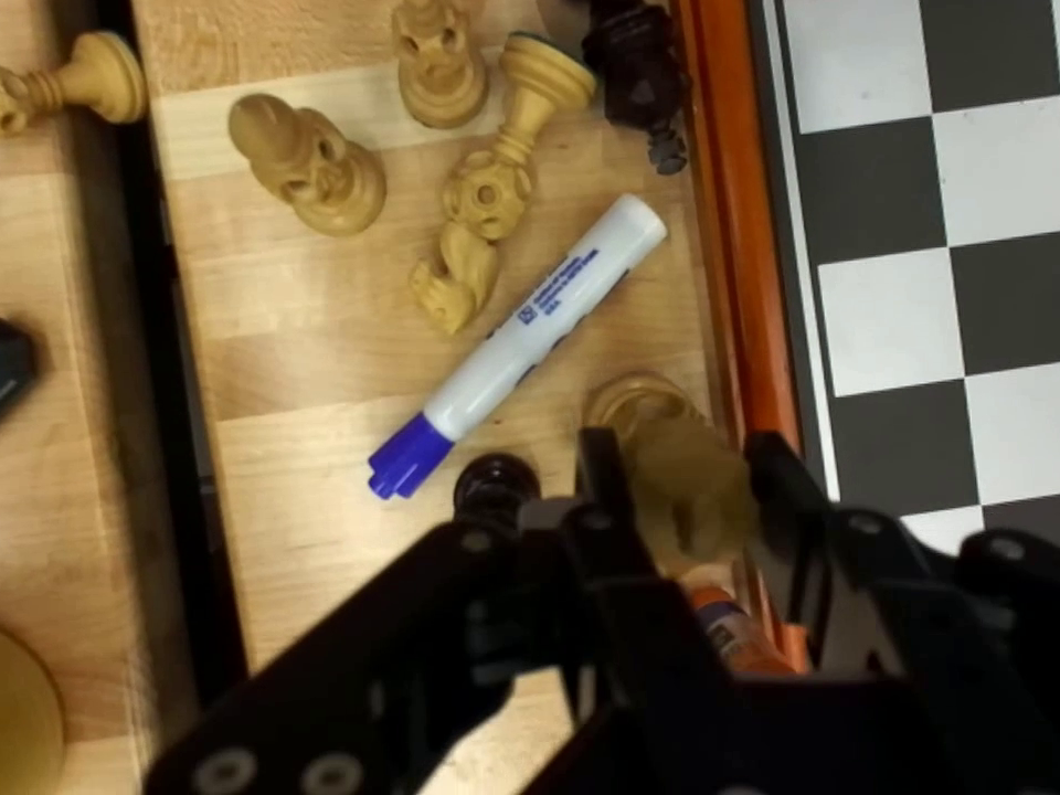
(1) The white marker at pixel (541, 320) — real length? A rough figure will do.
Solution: About 12 cm
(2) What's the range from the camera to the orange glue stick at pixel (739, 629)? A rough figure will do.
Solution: About 24 cm
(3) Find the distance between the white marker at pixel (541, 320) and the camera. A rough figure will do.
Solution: About 24 cm
